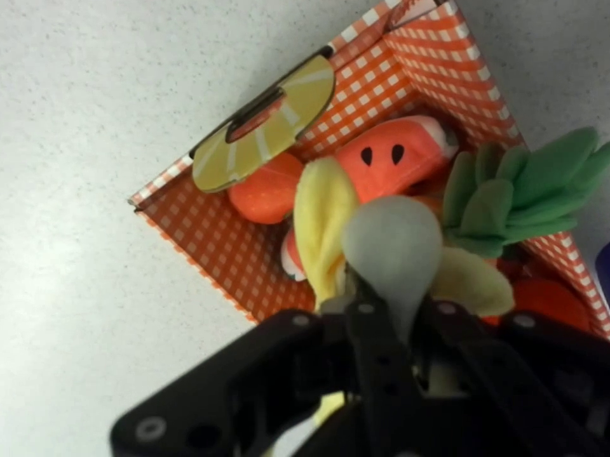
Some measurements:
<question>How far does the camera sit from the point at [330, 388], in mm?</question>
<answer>about 125 mm</answer>
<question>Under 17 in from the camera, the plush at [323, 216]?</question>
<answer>yep</answer>
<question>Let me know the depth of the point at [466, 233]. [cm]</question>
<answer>about 22.7 cm</answer>
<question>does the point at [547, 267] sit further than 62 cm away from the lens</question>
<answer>nope</answer>
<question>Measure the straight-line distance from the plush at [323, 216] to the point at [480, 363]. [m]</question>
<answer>about 0.094 m</answer>
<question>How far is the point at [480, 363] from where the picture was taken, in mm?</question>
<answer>about 98 mm</answer>
